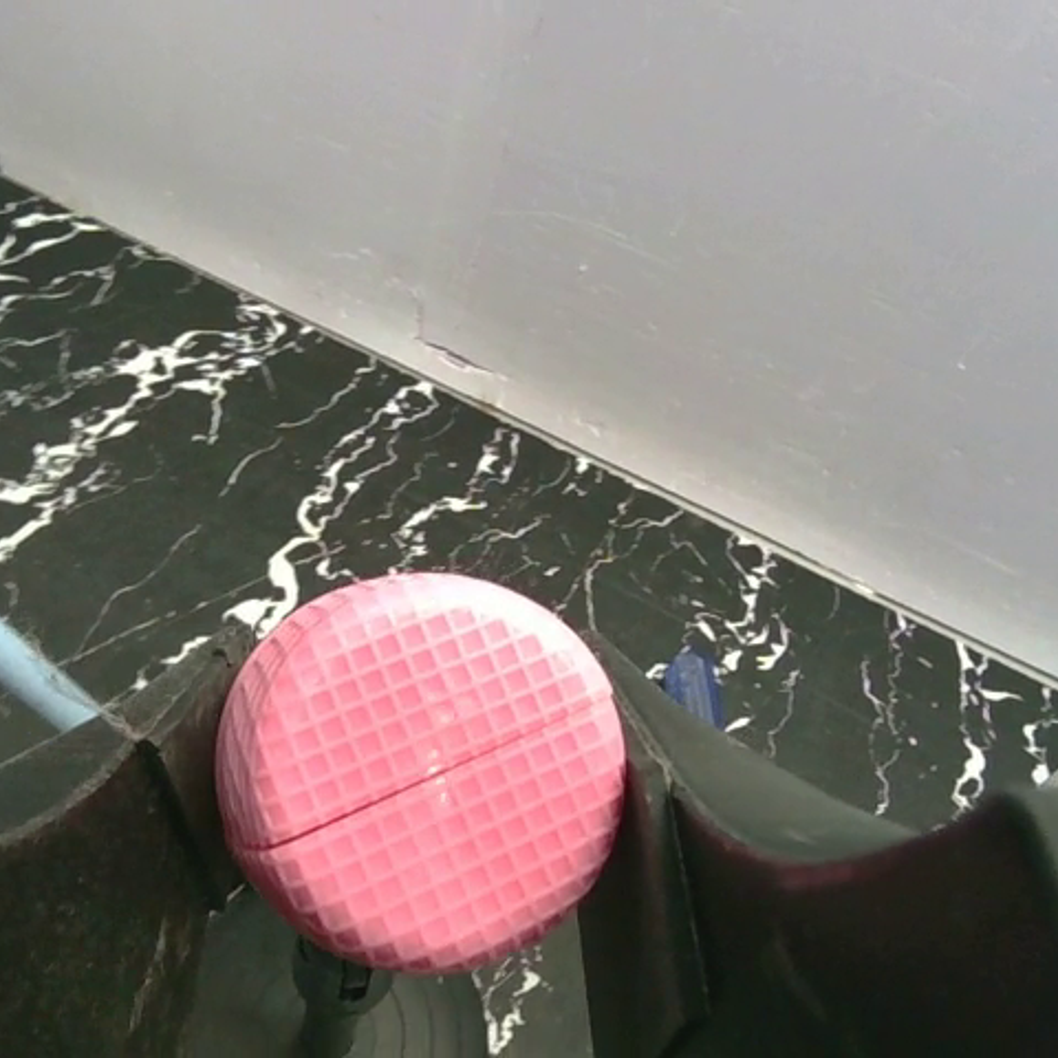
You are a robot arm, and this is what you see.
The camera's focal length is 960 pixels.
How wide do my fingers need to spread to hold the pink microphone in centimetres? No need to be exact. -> Just about 4 centimeters.
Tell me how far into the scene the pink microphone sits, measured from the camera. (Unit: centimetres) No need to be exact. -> I'd estimate 10 centimeters.
